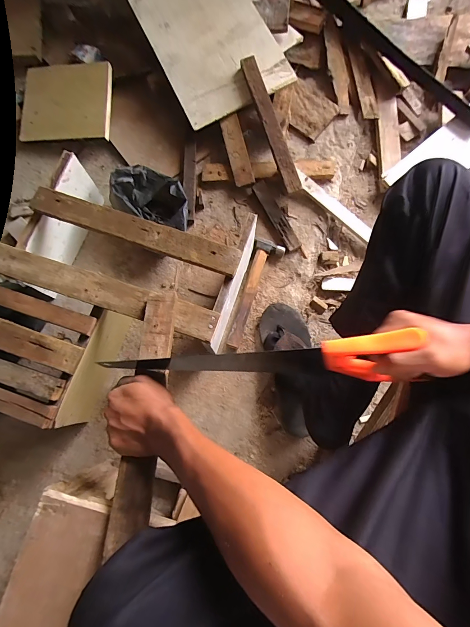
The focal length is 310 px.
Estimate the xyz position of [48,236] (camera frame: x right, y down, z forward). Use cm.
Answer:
(-36.5, -15.0, 61.2)

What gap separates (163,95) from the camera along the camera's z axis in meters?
0.74

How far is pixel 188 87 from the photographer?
727mm

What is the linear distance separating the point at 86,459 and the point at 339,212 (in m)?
0.75

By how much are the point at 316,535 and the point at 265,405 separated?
1.390 feet

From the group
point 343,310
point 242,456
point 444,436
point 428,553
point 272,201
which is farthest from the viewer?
point 272,201

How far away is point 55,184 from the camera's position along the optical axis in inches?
22.97

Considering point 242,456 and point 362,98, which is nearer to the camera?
point 242,456

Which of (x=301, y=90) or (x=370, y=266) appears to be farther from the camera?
(x=301, y=90)

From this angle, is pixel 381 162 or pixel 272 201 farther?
pixel 381 162

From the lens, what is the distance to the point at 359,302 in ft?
1.70

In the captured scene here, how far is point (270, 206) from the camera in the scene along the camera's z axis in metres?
0.72

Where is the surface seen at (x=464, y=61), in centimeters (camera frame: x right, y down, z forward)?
(62.3, -68.3, 84.9)

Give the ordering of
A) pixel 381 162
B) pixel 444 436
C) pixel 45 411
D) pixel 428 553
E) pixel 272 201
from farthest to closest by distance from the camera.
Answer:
pixel 381 162
pixel 272 201
pixel 45 411
pixel 444 436
pixel 428 553

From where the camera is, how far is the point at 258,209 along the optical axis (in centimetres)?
72.7

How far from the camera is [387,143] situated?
31.03 inches

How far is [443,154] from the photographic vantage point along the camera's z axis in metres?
0.78

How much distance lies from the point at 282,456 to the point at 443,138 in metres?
0.83

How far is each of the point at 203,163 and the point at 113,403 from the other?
0.60 meters

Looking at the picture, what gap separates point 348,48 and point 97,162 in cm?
69.2

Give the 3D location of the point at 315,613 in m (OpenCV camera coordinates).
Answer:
(0.047, 0.176, 0.183)

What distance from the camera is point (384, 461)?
1.136 feet

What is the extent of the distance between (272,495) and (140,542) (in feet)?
0.44
